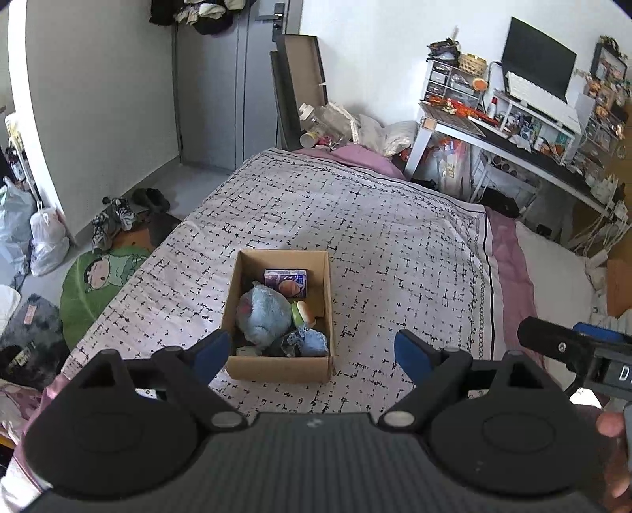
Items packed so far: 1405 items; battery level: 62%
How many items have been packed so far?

1405 items have been packed so far.

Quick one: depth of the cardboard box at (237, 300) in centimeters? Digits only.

46

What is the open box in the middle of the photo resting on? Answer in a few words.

The bed

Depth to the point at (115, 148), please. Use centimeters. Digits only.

118

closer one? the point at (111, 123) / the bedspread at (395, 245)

bedspread at (395, 245)

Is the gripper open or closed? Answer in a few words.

It is open.

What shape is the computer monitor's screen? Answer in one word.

Rectangular

